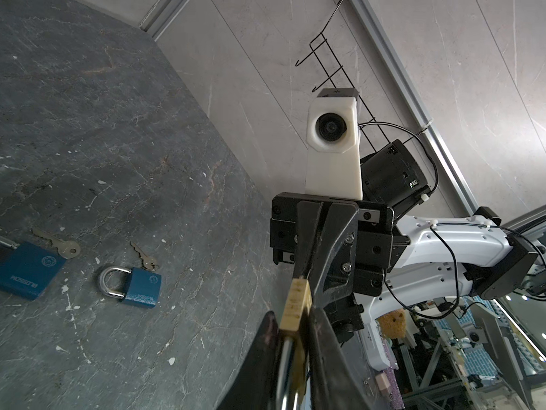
Question: The smaller blue padlock at x=140, y=285 and the large blue padlock at x=23, y=272: which of them is farther from the lens?
Answer: The smaller blue padlock.

Question: The spot at x=35, y=387 and the spot at x=468, y=281: which of them is farther from the lens?
Answer: The spot at x=468, y=281.

Question: The spot at x=406, y=259 and the spot at x=472, y=112: which of them is farther from the lens?
Answer: The spot at x=472, y=112.

Question: The spot at x=364, y=91 and the spot at x=116, y=338: which of them is farther from the lens?
Answer: The spot at x=364, y=91.

Question: How far from the smaller blue padlock at x=140, y=285 is the large blue padlock at x=23, y=272?
Answer: 3.7 in.

Question: How far does the camera sit from the spot at x=518, y=24?
Answer: 17.9 in.

